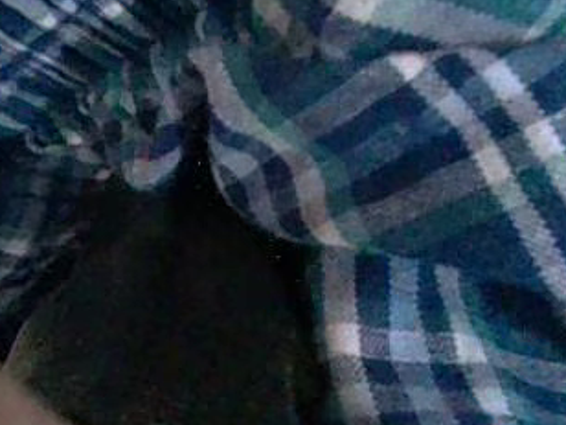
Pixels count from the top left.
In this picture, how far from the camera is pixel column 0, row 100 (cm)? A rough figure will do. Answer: 10 cm
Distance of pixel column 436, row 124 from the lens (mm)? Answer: 73 mm
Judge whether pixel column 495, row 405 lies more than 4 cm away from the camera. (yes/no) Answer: Yes
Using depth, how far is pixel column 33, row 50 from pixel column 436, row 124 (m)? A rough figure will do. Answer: 0.06 m
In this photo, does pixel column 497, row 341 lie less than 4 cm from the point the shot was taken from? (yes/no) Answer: No
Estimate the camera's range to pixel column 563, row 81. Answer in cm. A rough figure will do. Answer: 7 cm
